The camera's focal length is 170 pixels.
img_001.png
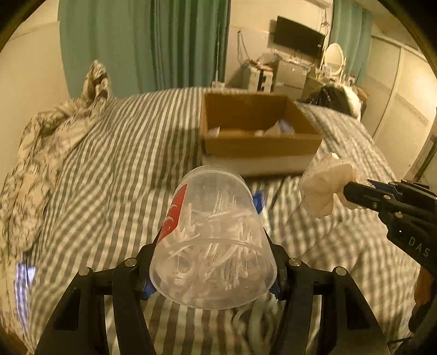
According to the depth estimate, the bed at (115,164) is 34 cm from the camera.
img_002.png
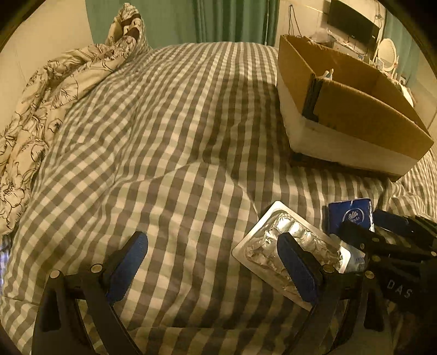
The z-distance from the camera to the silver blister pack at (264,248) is 12 cm.
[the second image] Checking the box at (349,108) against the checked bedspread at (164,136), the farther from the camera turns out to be the checked bedspread.
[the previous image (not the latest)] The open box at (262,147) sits 26 cm from the camera.
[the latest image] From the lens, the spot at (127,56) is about 26 cm away.
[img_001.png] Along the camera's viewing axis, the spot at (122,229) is 23 cm out.
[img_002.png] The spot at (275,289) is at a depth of 10 cm.
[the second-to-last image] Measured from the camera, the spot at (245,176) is 31 cm away.
